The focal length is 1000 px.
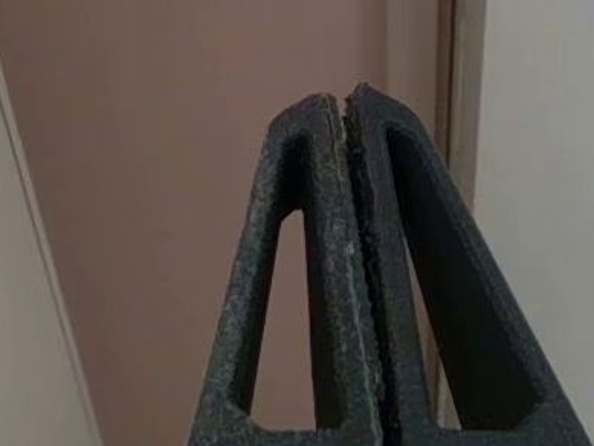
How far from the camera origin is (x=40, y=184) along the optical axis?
719mm

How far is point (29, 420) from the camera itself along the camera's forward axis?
1.723 feet

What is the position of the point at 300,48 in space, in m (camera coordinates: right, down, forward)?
(0.002, -0.119, 0.671)

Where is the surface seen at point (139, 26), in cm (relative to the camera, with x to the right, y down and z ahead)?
(-10.4, -13.0, 65.0)

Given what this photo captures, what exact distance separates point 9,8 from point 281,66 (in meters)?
0.185

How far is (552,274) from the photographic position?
2.484 ft

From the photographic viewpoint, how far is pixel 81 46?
65.5 cm

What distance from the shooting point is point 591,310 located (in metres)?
0.790

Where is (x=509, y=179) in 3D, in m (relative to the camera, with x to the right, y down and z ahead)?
(0.146, -0.031, 0.694)

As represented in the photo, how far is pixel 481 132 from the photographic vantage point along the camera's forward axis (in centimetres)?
66.6

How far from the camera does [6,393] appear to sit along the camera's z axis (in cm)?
48.6

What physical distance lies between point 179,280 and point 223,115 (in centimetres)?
15.6

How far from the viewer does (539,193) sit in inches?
27.78

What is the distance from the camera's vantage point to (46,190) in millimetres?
722
